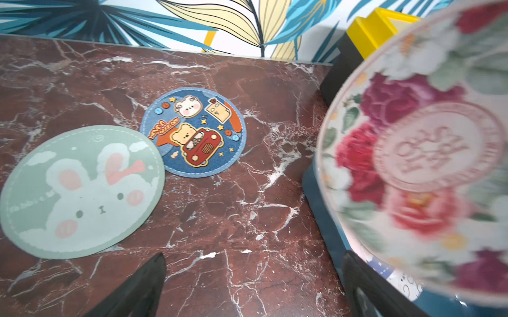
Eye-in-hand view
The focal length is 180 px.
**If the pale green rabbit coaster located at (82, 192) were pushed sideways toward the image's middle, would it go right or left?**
right

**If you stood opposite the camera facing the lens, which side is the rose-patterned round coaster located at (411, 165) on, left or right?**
left

